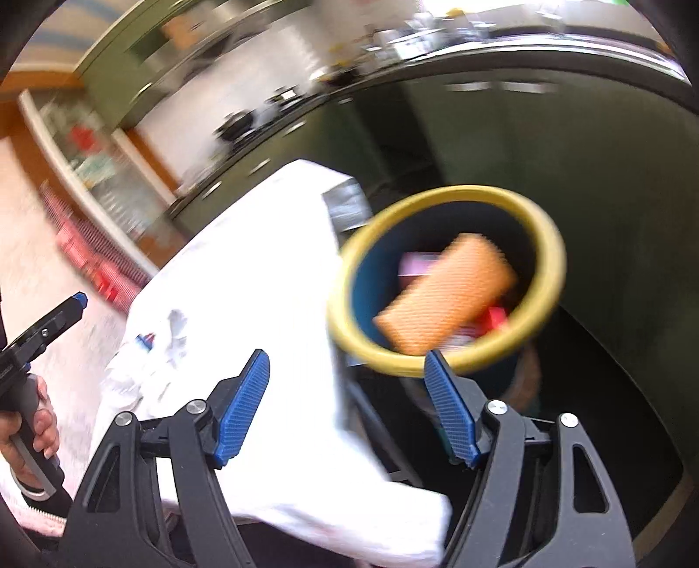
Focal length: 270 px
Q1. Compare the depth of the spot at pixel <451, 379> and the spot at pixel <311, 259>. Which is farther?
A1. the spot at pixel <311, 259>

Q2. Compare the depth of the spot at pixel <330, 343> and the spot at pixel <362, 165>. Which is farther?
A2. the spot at pixel <362, 165>

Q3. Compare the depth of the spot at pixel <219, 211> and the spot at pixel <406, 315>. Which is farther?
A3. the spot at pixel <219, 211>

